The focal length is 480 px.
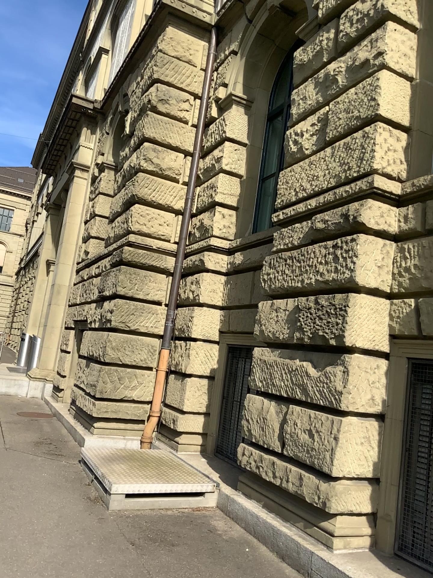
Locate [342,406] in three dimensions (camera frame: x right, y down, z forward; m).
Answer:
(1.04, 1.01, 3.94)

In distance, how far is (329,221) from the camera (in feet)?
14.9

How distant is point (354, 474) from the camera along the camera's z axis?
12.5 feet

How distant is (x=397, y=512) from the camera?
12.7ft

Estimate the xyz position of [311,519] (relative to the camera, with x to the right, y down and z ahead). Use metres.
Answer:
(0.79, 1.96, 3.98)

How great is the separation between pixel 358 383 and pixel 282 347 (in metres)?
0.98

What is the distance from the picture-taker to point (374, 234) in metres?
4.08

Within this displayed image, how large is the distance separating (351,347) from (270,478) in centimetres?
152

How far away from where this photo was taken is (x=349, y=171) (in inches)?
176

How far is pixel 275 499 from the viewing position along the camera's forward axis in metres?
4.43

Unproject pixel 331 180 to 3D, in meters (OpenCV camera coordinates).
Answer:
(1.13, -0.99, 4.68)

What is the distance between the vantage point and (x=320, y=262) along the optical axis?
4.42m

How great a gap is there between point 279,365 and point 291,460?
0.87 m

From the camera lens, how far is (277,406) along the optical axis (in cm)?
461

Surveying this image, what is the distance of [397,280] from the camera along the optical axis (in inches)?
161

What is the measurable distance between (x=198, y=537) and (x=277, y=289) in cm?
243
